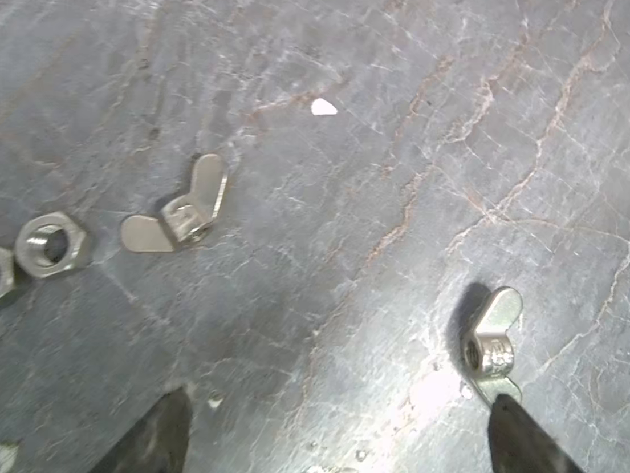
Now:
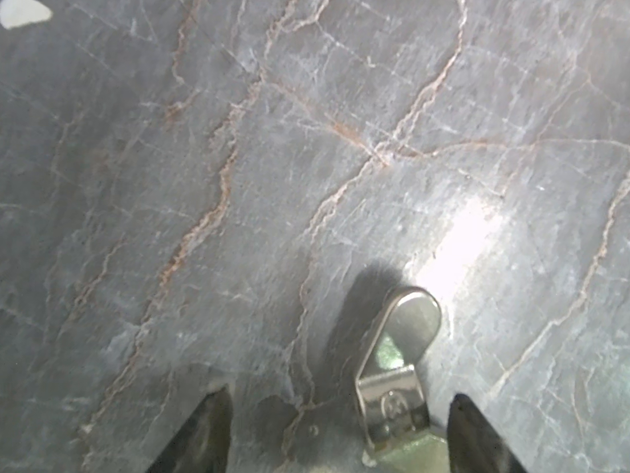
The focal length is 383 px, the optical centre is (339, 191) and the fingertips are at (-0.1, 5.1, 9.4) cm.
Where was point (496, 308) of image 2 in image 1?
[546, 318]
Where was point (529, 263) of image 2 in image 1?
[567, 296]
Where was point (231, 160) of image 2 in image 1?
[412, 202]
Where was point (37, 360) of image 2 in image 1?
[297, 287]
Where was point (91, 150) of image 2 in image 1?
[343, 182]
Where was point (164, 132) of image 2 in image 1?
[381, 180]
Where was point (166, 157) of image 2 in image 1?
[380, 193]
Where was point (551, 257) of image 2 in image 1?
[580, 295]
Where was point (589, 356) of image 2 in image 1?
[600, 362]
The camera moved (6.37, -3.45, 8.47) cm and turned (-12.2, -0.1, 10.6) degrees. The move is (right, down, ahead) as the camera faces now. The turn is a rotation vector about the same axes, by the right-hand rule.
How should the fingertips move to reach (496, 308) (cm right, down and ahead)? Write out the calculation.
In image 1: (546, 318)
Lens distortion: small
Corrected for the turn = (546, 318) rotated by (12.2, 0.1, -10.6) degrees = (551, 195)
Shift in y = 195 − 308 = -113 px
Pixels from centre = 195 − 191 = 4 px
Depth = (focal length × move down − pixels from centre × move ahead) ÷ shift = (383 × (-3.45) − 4 × 8.47) ÷ (-113) = (-1321.35 − 33.88) ÷ (-113) = -1355.23 ÷ (-113) = 12.0 cm
Right of the camera ≈ 4.9 cm
Down from the camera ≈ 3.4 cm
From the fingertips = (right, down, depth) − fingertips = (4.9, 3.4, 12.0) − (-0.1, 5.1, 9.4) = (5.0, -1.7, 2.6) cm
Would the fingertips close on that exact spot? no
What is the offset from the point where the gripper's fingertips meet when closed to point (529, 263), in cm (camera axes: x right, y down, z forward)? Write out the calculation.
In image 1: (567, 296)
Lens distortion: small
Corrected for the turn = (567, 296) rotated by (12.2, 0.1, -10.6) degrees = (570, 170)
Shift in y = 170 − 263 = -93 px
Pixels from centre = 170 − 191 = -21 px
Depth = (focal length × move down − pixels from centre × move ahead) ÷ shift = (383 × (-3.45) − (-21) × 8.47) ÷ (-93) = (-1321.35 − (-177.87)) ÷ (-93) = -1143.48 ÷ (-93) = 12.3 cm
Right of the camera = (x − centre x) × depth ÷ focal length = (529 − 339) × 12.3 ÷ 383 = 6.1 cm
Down from the camera = (y − centre y) × depth ÷ focal length = (263 − 191) × 12.3 ÷ 383 = 2.3 cm
From the fingertips = (right, down, depth) − fingertips = (6.1, 2.3, 12.3) − (-0.1, 5.1, 9.4) = (6.2, -2.8, 2.9) cm
Would the fingertips close on that exact spot? no
